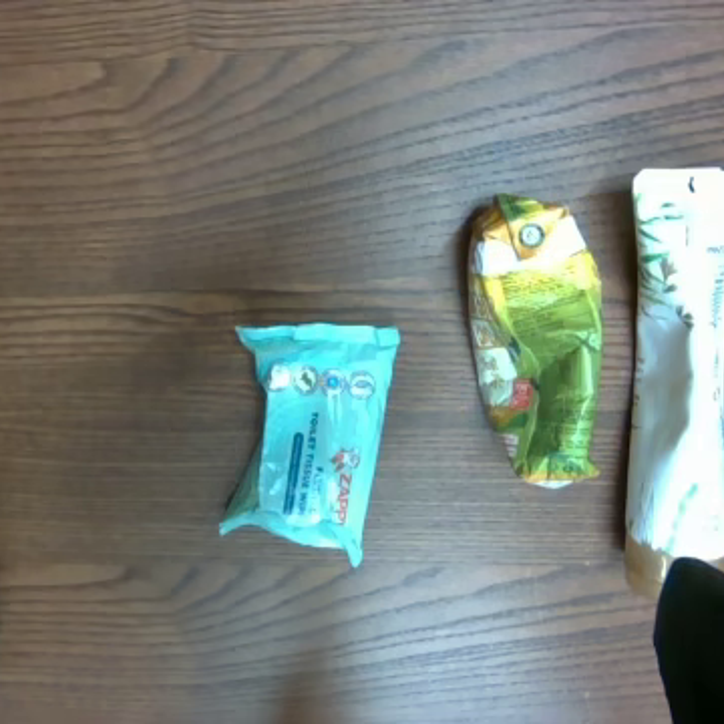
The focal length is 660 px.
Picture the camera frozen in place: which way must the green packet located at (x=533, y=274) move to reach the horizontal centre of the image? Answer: left
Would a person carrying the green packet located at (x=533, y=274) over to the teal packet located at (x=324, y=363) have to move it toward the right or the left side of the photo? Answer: left
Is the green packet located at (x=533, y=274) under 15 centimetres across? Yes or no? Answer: yes
